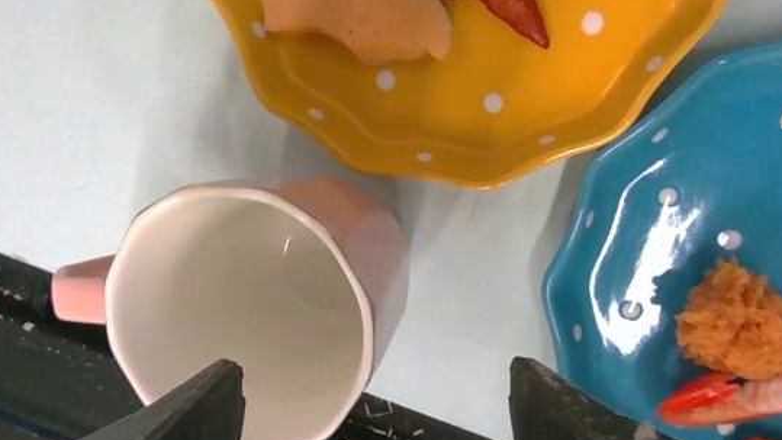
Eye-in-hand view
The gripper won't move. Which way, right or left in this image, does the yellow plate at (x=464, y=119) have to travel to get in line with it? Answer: left
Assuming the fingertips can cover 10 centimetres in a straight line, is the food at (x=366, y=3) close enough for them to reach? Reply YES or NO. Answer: NO
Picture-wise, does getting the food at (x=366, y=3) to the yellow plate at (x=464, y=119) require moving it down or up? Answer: down
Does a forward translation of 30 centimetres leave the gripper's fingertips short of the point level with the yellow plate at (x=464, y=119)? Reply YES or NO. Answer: NO
